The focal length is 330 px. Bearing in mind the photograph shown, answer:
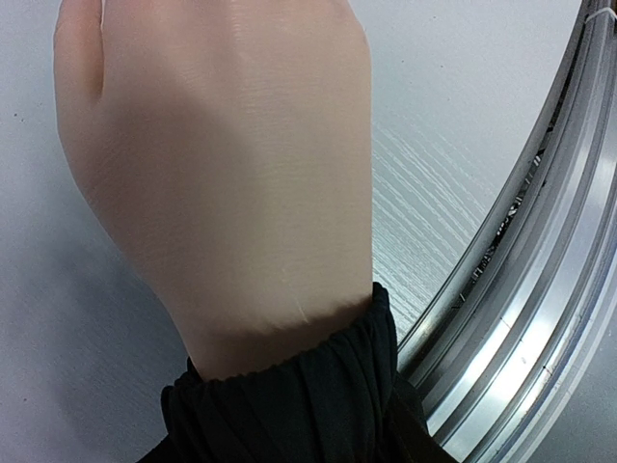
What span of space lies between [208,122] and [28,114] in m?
0.11

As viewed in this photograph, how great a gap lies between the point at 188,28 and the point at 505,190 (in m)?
0.14

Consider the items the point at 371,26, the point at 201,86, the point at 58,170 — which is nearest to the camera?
the point at 201,86

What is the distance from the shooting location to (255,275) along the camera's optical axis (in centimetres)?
6.4

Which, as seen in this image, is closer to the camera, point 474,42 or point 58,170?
point 58,170

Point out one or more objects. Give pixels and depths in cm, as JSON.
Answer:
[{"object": "dark fabric sleeve", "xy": [289, 405], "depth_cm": 5.3}, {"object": "ribbed aluminium rail", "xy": [521, 318], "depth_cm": 11.7}]

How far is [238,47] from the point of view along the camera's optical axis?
0.06 m

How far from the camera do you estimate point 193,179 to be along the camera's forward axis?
0.06 meters

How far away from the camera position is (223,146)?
6.2cm

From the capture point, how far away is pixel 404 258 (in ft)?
0.40

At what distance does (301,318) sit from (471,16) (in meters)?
0.17

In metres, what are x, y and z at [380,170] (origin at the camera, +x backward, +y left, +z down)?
(-0.121, -0.031, -0.021)

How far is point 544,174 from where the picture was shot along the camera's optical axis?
0.13 metres

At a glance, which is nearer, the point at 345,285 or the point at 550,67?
the point at 345,285

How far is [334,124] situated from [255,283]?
3.7cm

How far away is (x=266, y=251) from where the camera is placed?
0.212ft

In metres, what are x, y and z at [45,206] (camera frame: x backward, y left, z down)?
(-0.101, 0.098, -0.007)

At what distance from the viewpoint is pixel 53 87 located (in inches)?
3.98
